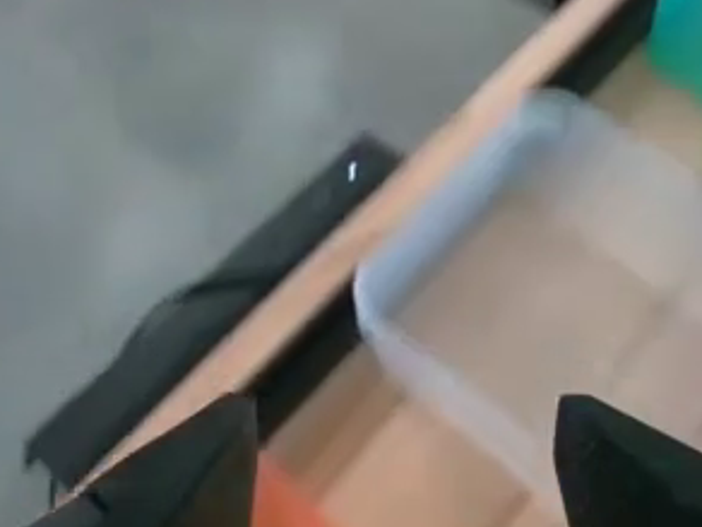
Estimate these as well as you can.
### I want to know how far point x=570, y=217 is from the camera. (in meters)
0.361 m

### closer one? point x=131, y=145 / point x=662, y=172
point x=662, y=172

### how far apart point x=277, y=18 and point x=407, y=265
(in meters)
1.316 m

